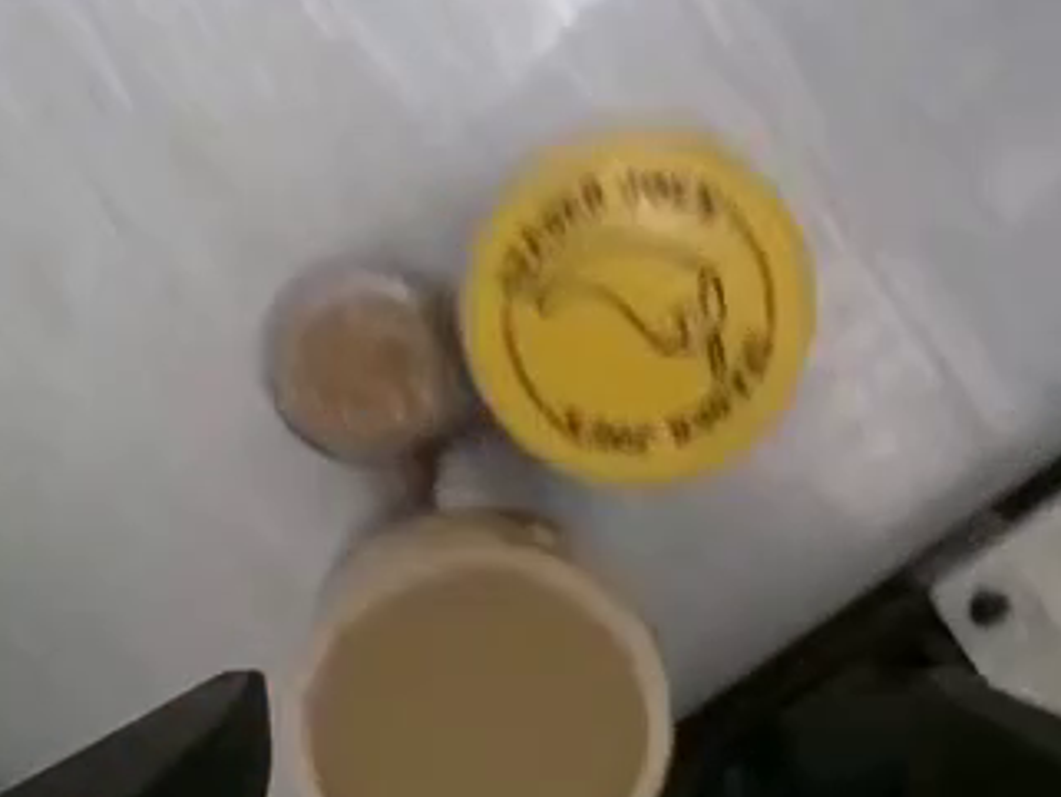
Q: In 'from the camera, the small grey-topped jar seen at (365,358) is on the ___ of the yellow-lidded jar seen at (636,302)', which option is correct, right or left?
A: Left
Q: If motion from the yellow-lidded jar seen at (636,302)'s position to the small grey-topped jar seen at (365,358)'s position continued one more equal step, would it end up to the left or right of the small grey-topped jar seen at (365,358)?
A: Left
Q: If this image loads line by line from the bottom up, which of the tan-lidded jar seen at (480,709) or the small grey-topped jar seen at (365,358) appears on screen first?
A: The tan-lidded jar
